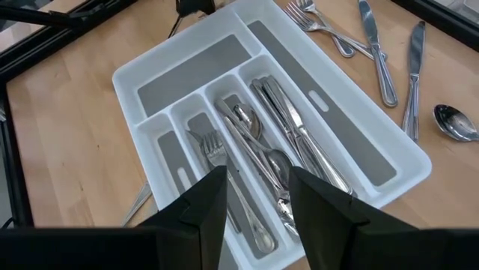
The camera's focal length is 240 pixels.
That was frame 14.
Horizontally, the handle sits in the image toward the right.
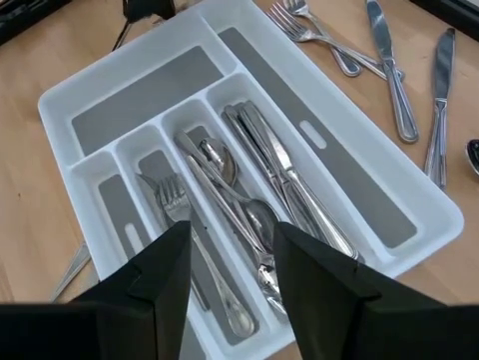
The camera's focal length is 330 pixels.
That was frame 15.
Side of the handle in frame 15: right.
